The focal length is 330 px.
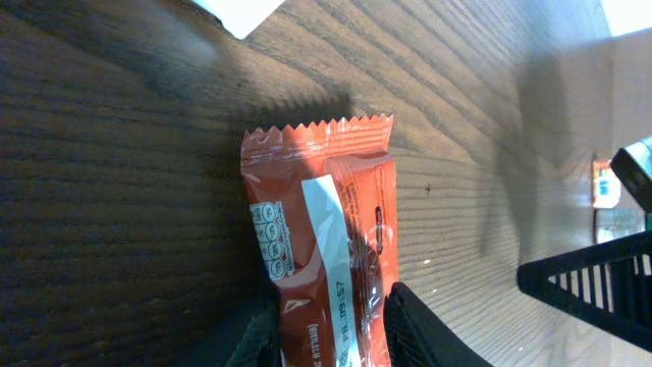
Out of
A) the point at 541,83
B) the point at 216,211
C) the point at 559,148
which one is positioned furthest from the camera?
the point at 559,148

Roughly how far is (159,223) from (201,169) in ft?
0.055

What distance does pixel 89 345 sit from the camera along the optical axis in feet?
0.229

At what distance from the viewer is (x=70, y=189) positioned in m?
0.067

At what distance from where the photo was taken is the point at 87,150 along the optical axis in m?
0.069

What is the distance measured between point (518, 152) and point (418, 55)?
15.7 cm

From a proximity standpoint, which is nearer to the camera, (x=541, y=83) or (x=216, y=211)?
(x=216, y=211)

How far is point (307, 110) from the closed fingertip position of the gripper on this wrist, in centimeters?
6.1

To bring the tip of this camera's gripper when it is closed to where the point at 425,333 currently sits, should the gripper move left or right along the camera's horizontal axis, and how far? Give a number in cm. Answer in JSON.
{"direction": "right", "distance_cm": 2.0}

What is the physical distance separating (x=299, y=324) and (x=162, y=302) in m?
0.034

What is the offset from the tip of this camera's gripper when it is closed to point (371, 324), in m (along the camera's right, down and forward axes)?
(0.014, 0.008, 0.002)

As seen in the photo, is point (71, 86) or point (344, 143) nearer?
point (71, 86)

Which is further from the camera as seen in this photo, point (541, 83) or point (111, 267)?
point (541, 83)

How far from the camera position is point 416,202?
0.523 ft

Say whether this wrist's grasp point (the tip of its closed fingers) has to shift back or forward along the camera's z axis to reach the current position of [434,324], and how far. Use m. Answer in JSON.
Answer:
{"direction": "back", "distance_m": 0.027}

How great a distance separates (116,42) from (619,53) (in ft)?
3.262

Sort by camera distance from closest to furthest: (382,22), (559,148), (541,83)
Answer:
(382,22), (541,83), (559,148)

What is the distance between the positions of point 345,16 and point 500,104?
0.164 meters

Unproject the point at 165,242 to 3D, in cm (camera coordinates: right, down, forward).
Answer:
(-4.0, 1.4, 8.0)

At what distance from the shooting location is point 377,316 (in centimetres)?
9.9

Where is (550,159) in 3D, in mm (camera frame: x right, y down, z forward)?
(230, -25, 339)

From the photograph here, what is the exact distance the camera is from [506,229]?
0.815 ft

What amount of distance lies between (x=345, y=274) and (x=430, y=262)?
92 mm

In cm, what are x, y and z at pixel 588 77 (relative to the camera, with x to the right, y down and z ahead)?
(39.6, -16.1, 49.9)

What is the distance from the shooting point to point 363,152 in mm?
104

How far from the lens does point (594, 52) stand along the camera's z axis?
0.536m

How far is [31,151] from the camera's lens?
63mm
